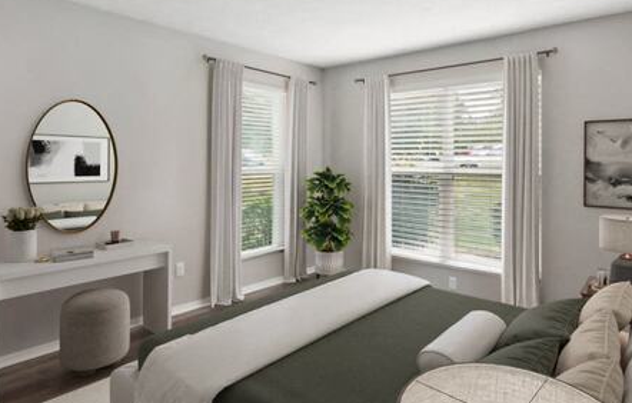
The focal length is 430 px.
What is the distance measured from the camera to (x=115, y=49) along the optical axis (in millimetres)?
3563

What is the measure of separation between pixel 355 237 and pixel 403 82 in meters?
1.91

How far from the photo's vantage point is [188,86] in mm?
4048

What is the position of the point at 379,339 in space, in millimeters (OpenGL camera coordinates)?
(320, -675, -2108)

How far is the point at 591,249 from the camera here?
3398mm

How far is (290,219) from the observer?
4985 mm

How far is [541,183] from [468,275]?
116 cm

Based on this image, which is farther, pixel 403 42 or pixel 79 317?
pixel 403 42

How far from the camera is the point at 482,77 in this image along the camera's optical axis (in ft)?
13.0

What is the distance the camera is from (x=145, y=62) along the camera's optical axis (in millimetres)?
3751

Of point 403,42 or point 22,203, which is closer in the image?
point 22,203

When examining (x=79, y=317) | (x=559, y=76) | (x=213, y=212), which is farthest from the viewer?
(x=213, y=212)

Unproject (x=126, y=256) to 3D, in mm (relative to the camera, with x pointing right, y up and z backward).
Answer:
(-1359, -393, -3216)

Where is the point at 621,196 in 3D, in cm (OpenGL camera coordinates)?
(242, 4, -321)

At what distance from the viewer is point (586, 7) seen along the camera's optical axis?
308 centimetres

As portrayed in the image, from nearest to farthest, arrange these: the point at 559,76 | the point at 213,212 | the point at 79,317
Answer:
the point at 79,317
the point at 559,76
the point at 213,212

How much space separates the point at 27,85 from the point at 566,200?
14.0 ft

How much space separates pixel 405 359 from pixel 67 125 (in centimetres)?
299

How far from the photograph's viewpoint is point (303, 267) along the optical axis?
5.16 metres

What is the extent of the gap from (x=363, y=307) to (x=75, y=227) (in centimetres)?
237

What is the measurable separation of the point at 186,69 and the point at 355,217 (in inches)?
97.7

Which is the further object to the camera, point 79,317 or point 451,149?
point 451,149

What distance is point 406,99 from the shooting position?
4.60m
